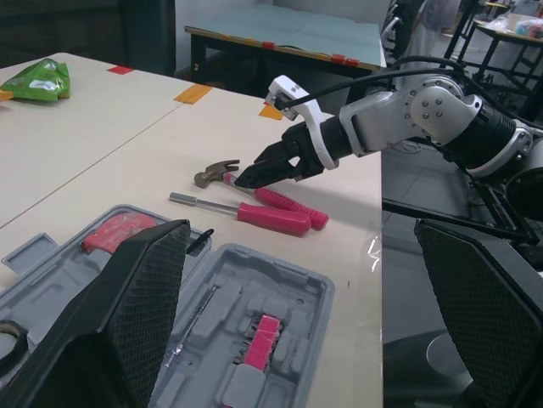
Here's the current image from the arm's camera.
does the camera sit more than 0.06 metres from pixel column 459, row 322
a) Yes b) No

a) Yes

Compute the depth difference, pixel column 232, row 100 minus pixel column 355, row 330.
a) 0.409 metres b) 0.766 metres

a) 0.409 metres

I want to know how far pixel column 349, row 314 is from the camera.
a) 0.177 metres b) 0.549 metres c) 0.311 metres

c) 0.311 metres

Pixel column 64, row 235 — depth?
a) 0.335 metres b) 0.672 metres

a) 0.335 metres

So how far away from us is pixel column 231, row 219 in this picture?
a) 0.195 metres b) 1.629 metres c) 0.396 metres d) 0.803 metres

c) 0.396 metres

I want to know how far pixel column 499, row 292 is from the camera.
a) 0.031 metres b) 0.066 metres

b) 0.066 metres

Measure pixel column 459, row 322 to pixel column 349, row 314, straight line.
a) 0.135 metres b) 0.074 metres c) 0.244 metres

c) 0.244 metres

